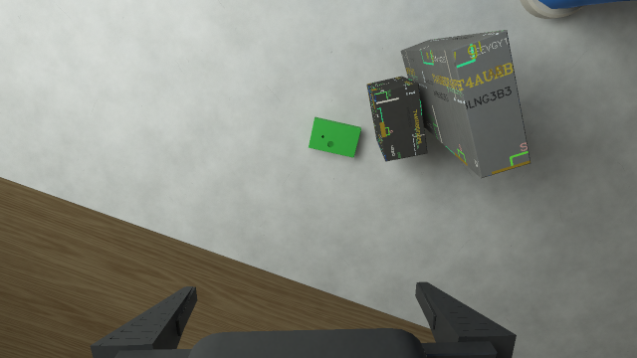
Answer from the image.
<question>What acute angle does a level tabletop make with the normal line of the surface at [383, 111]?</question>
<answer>Around 89 degrees</answer>
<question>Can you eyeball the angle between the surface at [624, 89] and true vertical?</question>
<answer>Around 90 degrees</answer>
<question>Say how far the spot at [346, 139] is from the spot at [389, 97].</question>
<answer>Around 0.124 m</answer>
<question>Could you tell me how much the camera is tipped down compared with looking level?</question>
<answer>Around 70 degrees</answer>
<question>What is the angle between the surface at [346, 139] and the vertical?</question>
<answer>Around 90 degrees</answer>
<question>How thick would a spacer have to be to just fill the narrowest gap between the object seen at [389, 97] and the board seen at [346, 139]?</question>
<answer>Around 0.018 m</answer>
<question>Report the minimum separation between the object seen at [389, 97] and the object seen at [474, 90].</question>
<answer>Around 0.007 m</answer>
